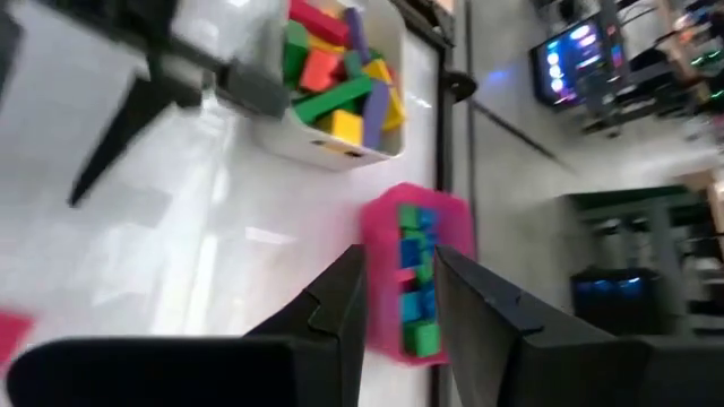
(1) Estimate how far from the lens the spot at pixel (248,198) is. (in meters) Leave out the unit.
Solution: 0.353
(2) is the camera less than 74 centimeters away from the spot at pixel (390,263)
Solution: yes
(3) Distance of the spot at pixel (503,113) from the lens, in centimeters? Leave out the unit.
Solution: 246.4
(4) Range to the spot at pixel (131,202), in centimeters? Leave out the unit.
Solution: 29.1
